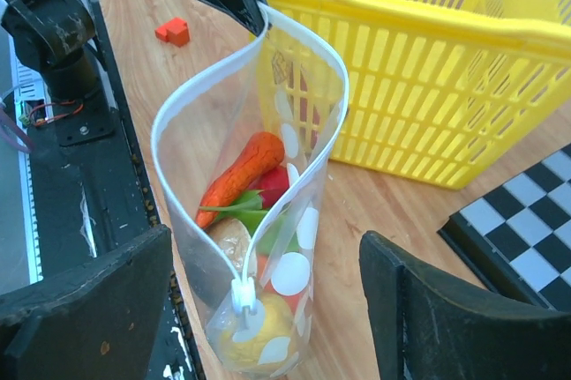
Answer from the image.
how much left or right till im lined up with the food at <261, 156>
left 1.1cm

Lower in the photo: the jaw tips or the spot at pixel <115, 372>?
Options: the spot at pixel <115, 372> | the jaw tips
the spot at pixel <115, 372>

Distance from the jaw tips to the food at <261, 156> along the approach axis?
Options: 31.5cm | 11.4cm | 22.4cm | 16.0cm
16.0cm

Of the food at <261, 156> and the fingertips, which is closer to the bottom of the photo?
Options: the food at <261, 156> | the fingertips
the fingertips

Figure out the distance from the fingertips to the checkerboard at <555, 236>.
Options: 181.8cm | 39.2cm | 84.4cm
39.2cm

